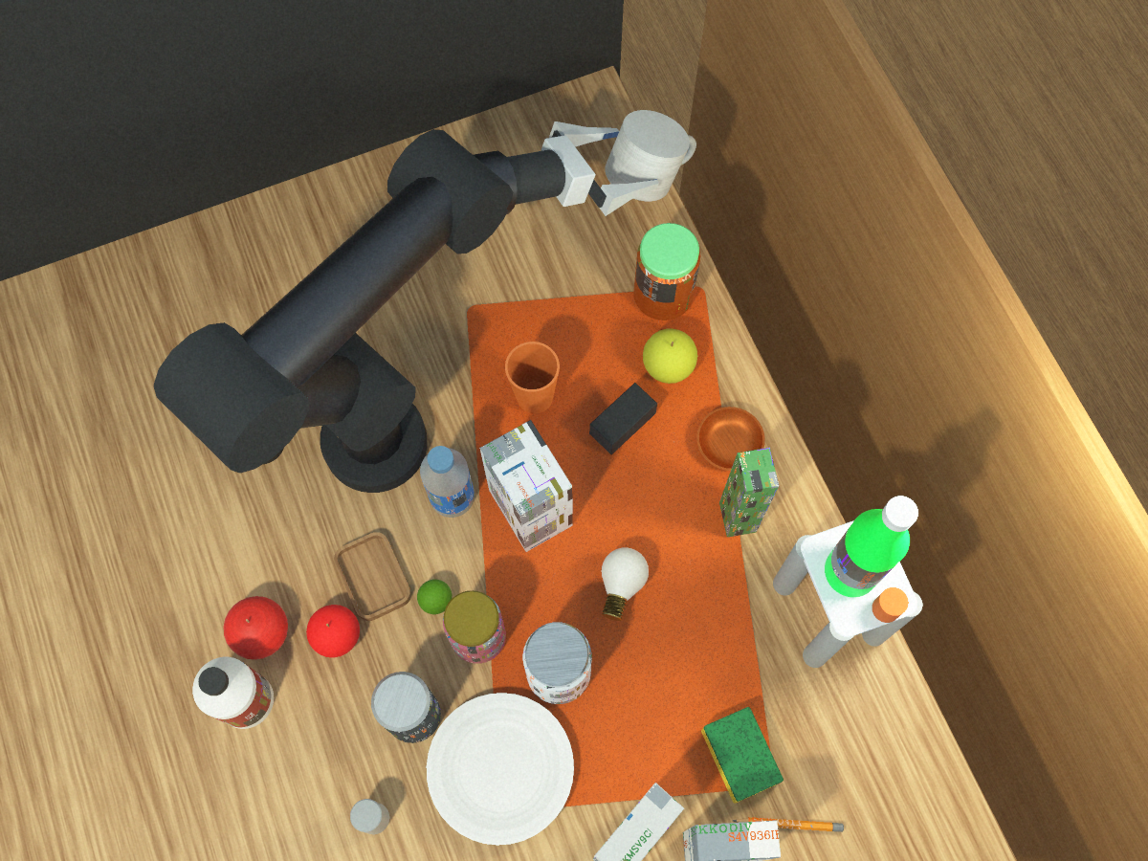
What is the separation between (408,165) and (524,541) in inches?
18.46

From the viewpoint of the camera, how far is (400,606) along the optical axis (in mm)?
1556

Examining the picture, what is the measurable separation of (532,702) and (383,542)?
27.7 centimetres

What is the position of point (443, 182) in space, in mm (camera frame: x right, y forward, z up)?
(-151, 1459, 286)

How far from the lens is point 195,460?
1.63m

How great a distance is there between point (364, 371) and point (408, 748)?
0.46m

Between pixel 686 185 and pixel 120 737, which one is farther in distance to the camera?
pixel 686 185

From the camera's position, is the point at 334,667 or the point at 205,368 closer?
the point at 205,368

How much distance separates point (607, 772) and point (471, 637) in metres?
0.24

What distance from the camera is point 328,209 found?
175.5cm

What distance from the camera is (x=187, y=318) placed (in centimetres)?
169.9

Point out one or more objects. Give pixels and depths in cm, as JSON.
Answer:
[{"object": "box", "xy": [641, 827], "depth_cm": 130.6}]

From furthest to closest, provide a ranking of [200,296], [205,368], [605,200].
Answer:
[200,296], [605,200], [205,368]

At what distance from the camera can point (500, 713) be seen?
4.938 feet

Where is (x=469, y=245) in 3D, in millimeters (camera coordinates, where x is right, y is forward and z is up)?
(-126, 1516, 222)

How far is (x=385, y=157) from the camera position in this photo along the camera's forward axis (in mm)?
1784

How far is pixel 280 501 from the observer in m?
1.61

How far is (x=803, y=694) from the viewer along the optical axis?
1525 millimetres
